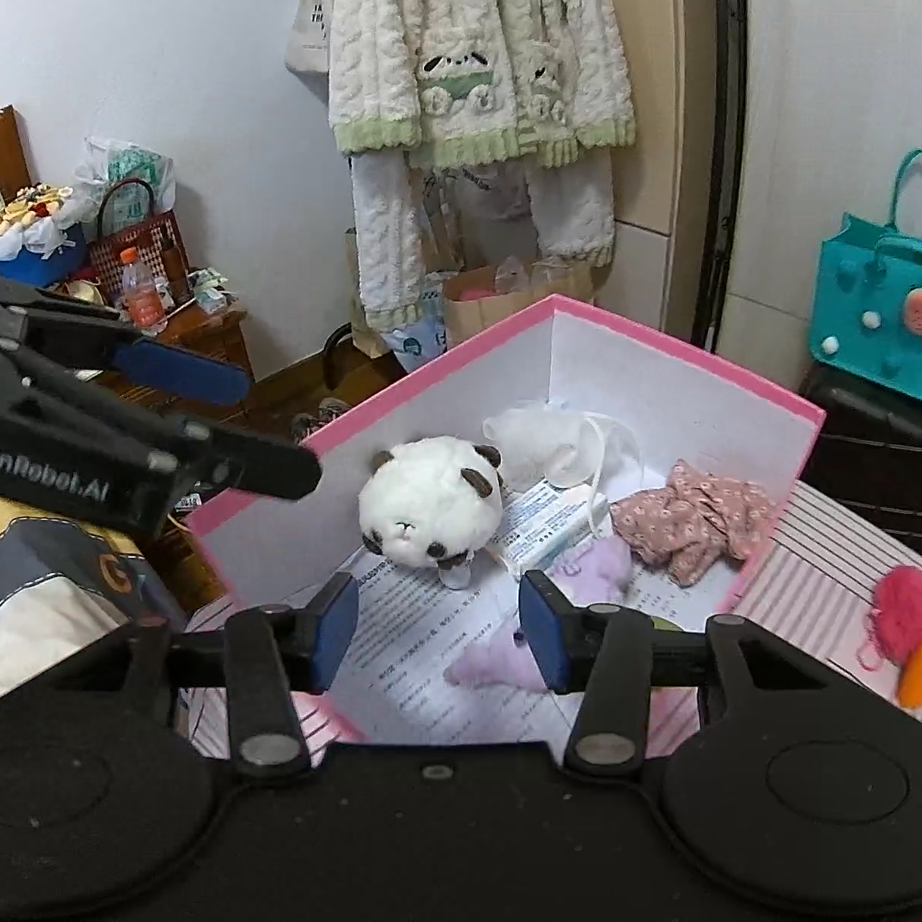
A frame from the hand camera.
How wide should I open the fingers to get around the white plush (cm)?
8 centimeters

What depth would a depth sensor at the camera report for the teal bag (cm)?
55 centimeters

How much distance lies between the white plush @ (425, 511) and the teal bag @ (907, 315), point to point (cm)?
73 centimeters

